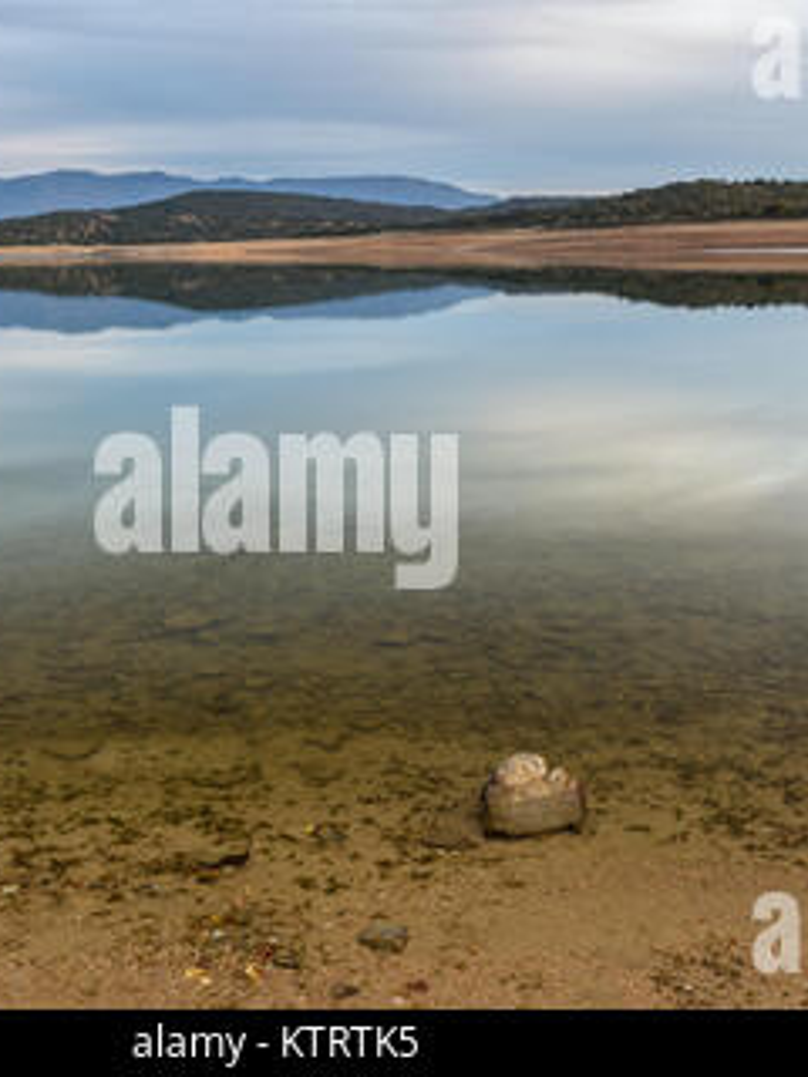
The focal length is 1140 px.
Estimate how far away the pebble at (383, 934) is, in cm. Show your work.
Opposite edges: (358, 935), (409, 940)
Actual size ≈ 25.9 cm
Apparent size = √((409 - 358)² + (940 - 935)²) = 51 px
Distance from the camera = focal length × actual size / apparent size = 1140 × 25.9 / 51 = 578.9 cm
